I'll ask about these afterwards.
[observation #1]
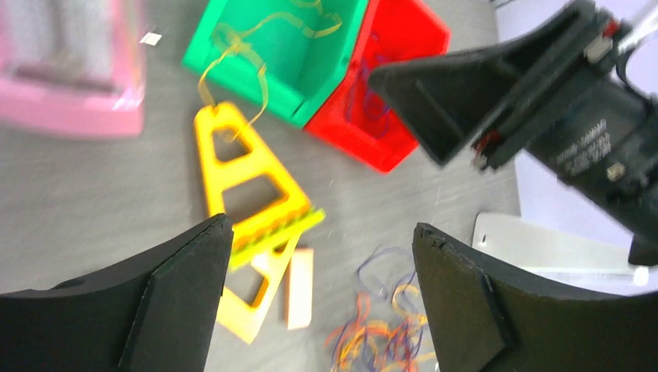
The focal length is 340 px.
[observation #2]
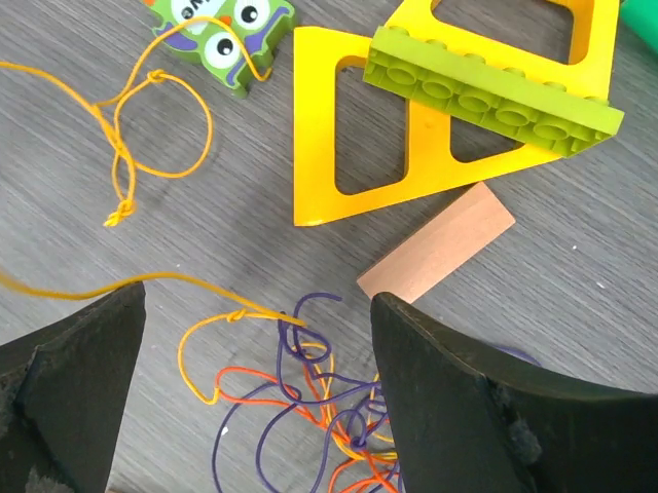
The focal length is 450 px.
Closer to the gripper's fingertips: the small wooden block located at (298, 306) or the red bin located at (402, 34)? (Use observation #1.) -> The small wooden block.
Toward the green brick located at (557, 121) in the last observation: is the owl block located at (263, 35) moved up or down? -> Down.
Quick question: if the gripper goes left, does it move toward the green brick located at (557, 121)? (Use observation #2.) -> No.
